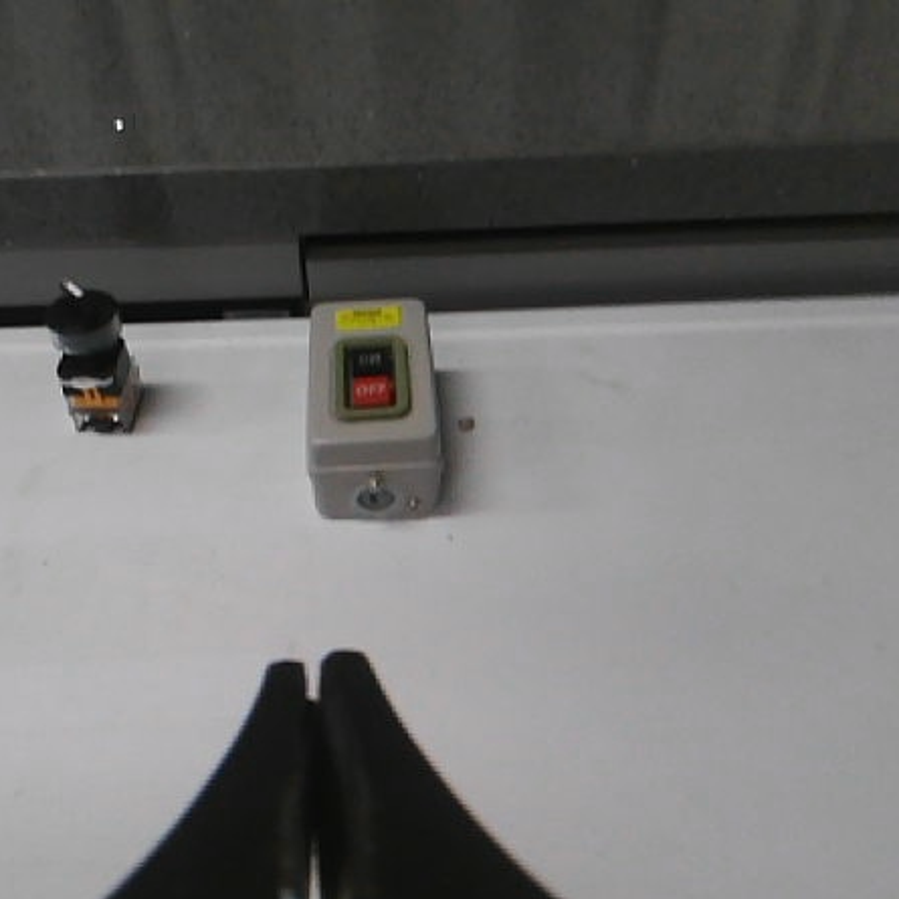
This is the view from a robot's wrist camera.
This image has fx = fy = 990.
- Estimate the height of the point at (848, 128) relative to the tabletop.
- 97 mm.
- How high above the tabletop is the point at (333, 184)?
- 85 mm.
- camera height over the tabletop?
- 336 mm.
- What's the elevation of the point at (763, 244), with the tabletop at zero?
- 30 mm.
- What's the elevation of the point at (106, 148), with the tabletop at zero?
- 97 mm.
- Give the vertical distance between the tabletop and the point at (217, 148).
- 97 mm.
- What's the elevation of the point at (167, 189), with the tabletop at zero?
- 87 mm.
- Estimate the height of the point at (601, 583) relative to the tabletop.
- 0 mm.
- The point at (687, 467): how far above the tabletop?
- 0 mm.
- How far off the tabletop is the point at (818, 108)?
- 97 mm.
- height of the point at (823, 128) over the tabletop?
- 97 mm.
